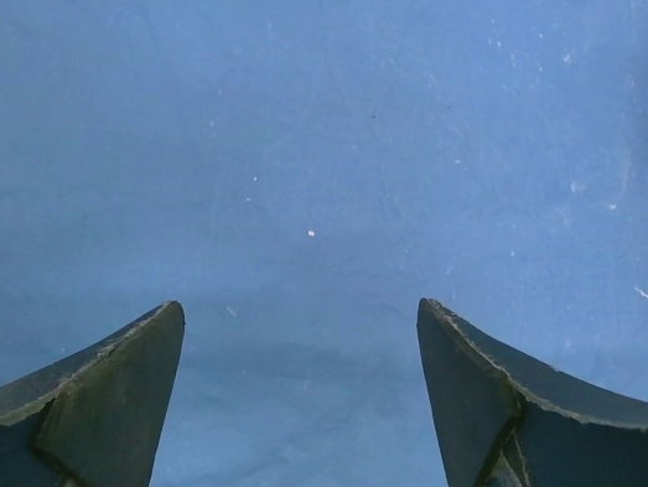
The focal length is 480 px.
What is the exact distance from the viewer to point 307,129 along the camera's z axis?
30.3cm

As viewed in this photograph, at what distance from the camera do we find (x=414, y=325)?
12.83 inches

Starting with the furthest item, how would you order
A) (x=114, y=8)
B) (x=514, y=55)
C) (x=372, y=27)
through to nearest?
1. (x=514, y=55)
2. (x=372, y=27)
3. (x=114, y=8)

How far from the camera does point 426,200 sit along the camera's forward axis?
0.327 metres

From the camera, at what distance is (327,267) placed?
1.007ft

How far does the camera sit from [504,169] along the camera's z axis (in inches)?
13.60

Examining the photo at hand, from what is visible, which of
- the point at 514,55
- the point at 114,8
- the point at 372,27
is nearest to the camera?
the point at 114,8

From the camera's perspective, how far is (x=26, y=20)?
0.256 m

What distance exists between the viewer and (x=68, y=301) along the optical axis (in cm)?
26.4

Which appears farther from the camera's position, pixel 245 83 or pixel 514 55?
pixel 514 55

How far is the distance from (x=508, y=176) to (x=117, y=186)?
262mm

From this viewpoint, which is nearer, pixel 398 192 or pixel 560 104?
pixel 398 192

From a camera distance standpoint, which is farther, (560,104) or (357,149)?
(560,104)

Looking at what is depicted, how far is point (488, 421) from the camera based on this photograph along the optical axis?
9.0 centimetres

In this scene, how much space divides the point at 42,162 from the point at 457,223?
258 mm

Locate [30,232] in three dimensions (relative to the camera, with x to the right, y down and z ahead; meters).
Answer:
(-0.158, -0.006, 0.259)

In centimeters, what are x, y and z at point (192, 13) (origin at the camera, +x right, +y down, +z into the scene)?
(-7.8, -13.6, 28.0)

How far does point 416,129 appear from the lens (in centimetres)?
32.5

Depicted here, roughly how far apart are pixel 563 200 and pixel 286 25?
0.237m

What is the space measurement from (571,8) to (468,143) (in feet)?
0.464

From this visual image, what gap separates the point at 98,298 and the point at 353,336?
15.4 cm

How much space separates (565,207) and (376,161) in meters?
0.157

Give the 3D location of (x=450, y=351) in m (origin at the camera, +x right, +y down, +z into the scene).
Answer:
(0.029, 0.025, 0.112)
